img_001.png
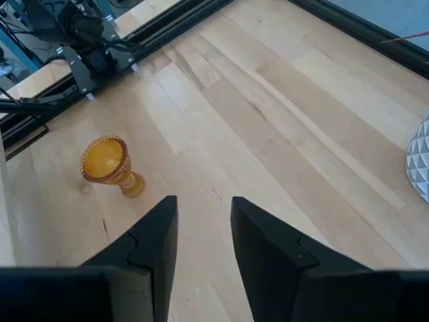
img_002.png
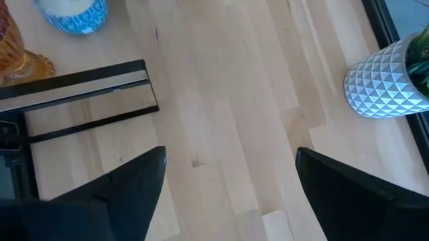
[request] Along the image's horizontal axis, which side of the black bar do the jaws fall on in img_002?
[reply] right
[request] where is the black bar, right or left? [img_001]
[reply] right
